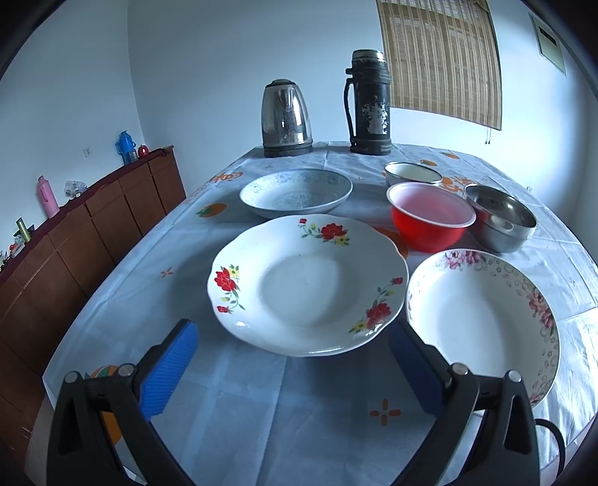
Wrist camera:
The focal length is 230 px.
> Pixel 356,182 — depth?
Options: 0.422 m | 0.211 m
0.422 m
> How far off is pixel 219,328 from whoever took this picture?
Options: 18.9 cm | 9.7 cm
18.9 cm
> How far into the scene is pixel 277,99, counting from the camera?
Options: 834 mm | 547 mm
547 mm
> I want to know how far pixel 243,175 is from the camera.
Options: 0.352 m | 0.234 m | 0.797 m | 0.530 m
0.530 m
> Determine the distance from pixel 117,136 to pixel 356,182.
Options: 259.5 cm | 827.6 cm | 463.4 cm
259.5 cm
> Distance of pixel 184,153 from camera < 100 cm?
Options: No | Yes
No
